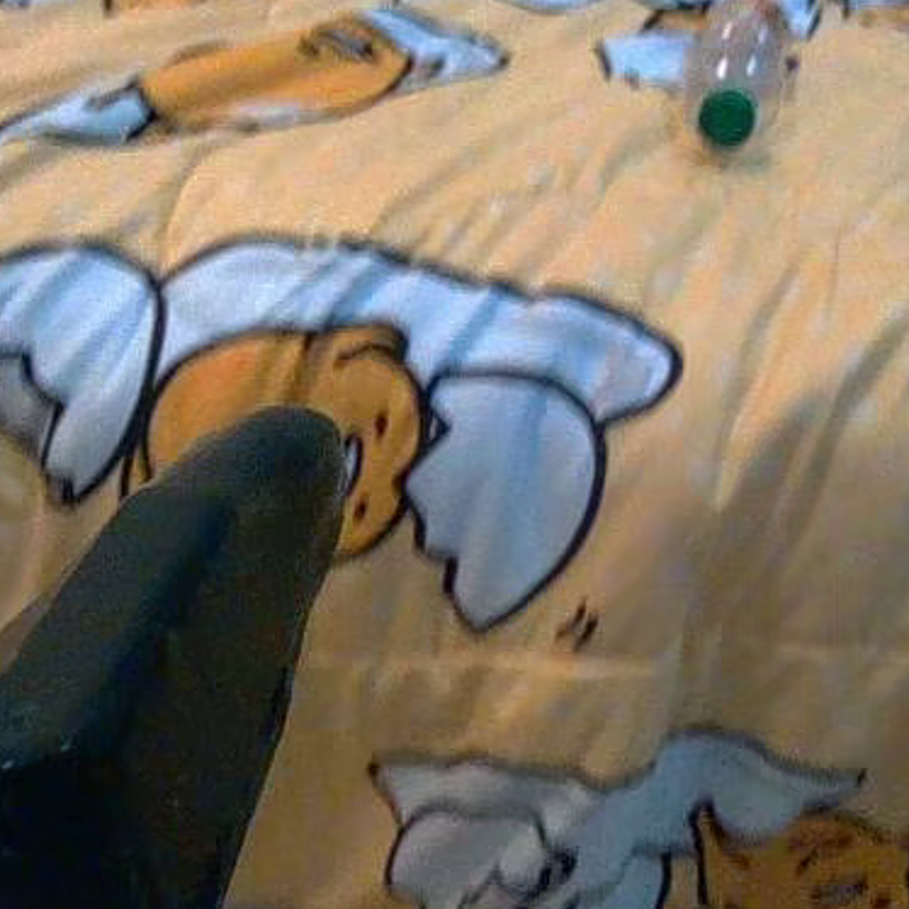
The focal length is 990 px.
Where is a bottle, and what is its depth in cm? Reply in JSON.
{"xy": [742, 61], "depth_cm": 51.2}
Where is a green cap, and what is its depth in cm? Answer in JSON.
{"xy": [725, 122], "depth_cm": 47.7}
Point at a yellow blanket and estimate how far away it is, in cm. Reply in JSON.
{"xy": [305, 130], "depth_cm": 50.2}
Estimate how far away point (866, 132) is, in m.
0.523
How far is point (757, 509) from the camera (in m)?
0.403
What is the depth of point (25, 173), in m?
0.459
